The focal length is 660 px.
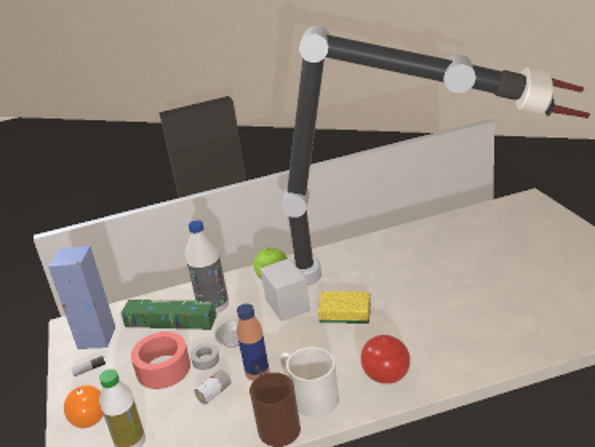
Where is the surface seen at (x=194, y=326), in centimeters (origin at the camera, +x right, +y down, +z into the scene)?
(-21.3, 21.2, 134.9)

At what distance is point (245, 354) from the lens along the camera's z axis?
1182 millimetres

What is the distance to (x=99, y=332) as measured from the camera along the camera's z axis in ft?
4.30

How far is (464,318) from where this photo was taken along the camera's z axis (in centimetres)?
130.3

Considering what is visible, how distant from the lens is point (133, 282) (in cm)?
168.3

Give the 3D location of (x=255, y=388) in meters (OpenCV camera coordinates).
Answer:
(-0.070, 0.269, 1.080)

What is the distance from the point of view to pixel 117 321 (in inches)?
55.36

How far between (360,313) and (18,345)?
6.099 feet

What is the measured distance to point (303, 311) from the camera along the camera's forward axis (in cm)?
135.9

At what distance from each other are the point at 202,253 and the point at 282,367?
289 mm

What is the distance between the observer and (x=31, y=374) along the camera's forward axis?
2463 millimetres

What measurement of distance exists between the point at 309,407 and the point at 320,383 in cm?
5.5

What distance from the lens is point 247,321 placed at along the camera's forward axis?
1.15 meters

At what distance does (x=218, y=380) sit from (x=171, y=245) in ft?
1.87

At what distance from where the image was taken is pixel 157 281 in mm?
1704

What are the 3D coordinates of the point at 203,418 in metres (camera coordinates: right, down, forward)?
(-0.163, 0.340, 1.142)
